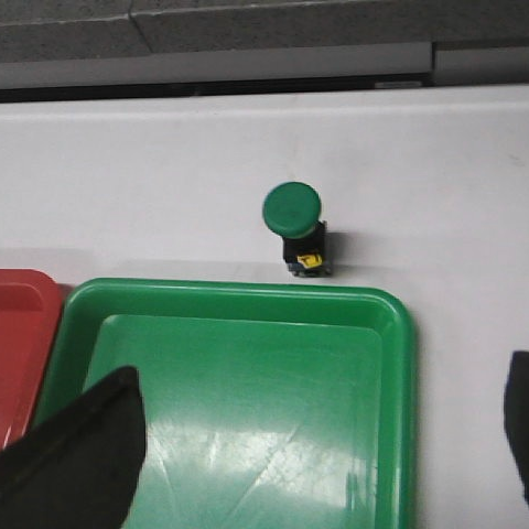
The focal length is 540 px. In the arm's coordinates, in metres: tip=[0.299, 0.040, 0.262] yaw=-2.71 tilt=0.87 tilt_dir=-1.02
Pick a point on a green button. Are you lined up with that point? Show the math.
Green button: pixel (294, 219)
Spot straight below the gripper: (389, 493)
Gap right in the picture ≈ -0.044 m
Gap up in the picture ≈ 0.151 m
Picture right, in the arm's axes = (cos(yaw), sin(yaw)) = (cos(-2.71), sin(-2.71)) = (-0.908, -0.418)
Picture up, in the arm's axes = (-sin(yaw), cos(yaw)) = (0.418, -0.908)
Move = gap right × picture right + gap up × picture up = -0.044 × (-0.908, -0.418) + 0.151 × (0.418, -0.908) = (0.103, -0.119) m
New position = tip + move = (0.299, 0.040) + (0.103, -0.119) = (0.402, -0.079) m
Distance to move = √(0.103² + (-0.119)²) = 0.157 m
Lined up (within 0.02 m)? 0.157 ≥ 0.02, so no
